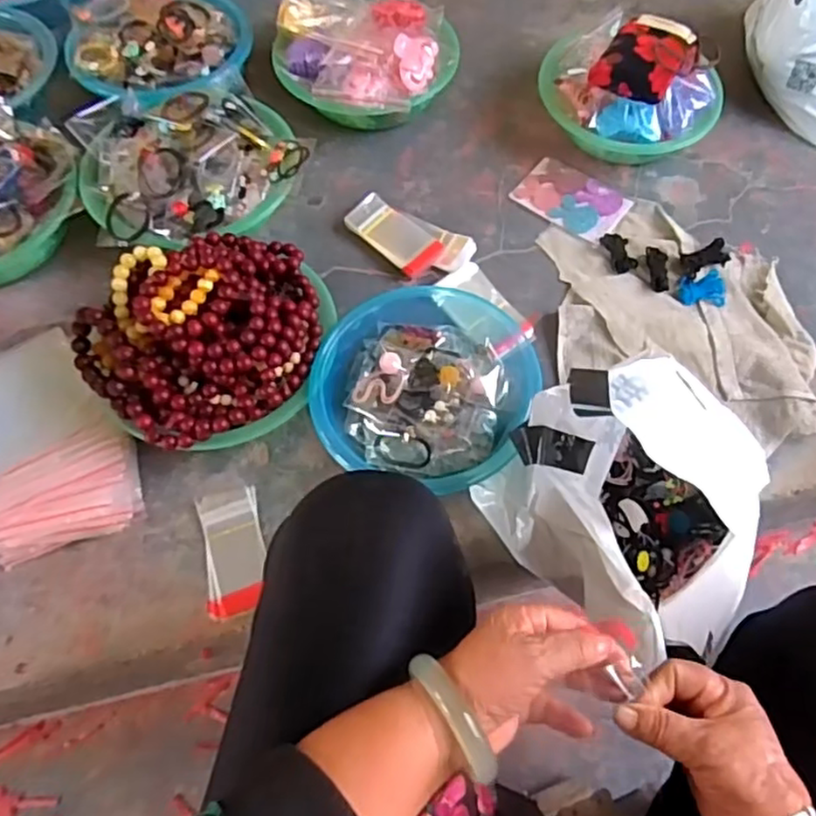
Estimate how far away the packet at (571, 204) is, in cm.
87.6
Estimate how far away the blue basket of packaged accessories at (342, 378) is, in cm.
70.9
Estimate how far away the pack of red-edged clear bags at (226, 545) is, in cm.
65.4
